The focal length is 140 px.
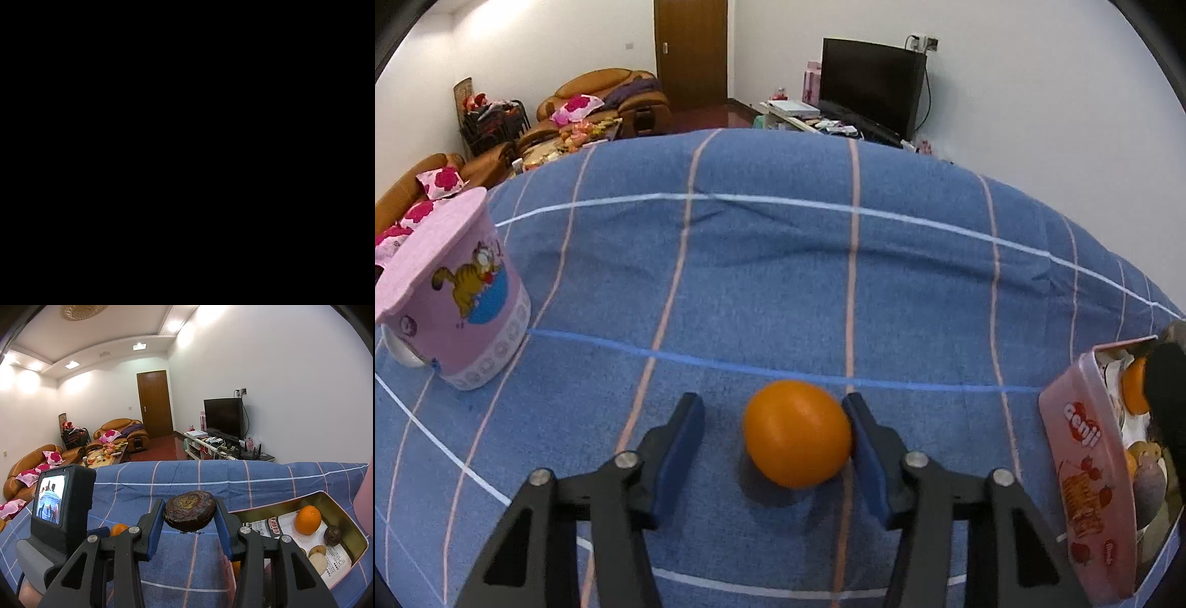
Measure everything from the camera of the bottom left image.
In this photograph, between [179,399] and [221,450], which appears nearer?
[221,450]

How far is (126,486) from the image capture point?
0.282 meters

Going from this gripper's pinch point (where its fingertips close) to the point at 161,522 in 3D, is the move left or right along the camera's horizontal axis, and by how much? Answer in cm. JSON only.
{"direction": "left", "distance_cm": 2.0}

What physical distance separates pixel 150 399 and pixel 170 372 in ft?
3.308

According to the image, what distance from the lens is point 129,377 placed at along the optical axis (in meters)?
3.345

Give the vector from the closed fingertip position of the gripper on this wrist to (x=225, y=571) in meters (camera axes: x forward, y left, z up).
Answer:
(0.009, -0.046, -0.094)

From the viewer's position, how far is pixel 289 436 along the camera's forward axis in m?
0.990

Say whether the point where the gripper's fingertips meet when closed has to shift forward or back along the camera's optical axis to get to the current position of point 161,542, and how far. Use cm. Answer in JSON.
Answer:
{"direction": "forward", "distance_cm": 6.1}

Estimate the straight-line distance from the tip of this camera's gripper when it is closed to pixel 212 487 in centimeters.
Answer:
12.2

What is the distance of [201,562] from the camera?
0.154 meters

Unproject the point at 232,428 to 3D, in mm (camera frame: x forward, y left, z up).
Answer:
(1517, -500, 419)

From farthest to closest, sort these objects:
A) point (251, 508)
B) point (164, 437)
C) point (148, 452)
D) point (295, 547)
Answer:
point (164, 437) → point (148, 452) → point (251, 508) → point (295, 547)

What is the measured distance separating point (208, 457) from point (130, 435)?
2047 mm

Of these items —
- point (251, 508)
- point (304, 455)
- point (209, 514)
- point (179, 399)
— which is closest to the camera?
point (209, 514)

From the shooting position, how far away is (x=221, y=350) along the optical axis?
1423 millimetres

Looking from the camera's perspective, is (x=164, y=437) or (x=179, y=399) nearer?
(x=179, y=399)

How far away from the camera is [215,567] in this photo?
5.72 inches

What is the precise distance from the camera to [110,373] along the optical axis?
3.068 m

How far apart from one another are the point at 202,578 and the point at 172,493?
156 millimetres

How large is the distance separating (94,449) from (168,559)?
3.355 meters

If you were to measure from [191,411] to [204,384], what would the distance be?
0.854 m

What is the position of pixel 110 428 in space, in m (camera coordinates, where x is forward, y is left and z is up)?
(3.267, 2.050, 0.966)

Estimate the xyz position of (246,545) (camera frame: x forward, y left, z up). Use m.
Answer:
(0.061, -0.030, -0.041)

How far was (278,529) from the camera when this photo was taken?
173 millimetres

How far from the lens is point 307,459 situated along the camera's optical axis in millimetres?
855

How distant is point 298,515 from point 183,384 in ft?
11.090

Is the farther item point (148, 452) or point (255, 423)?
point (148, 452)
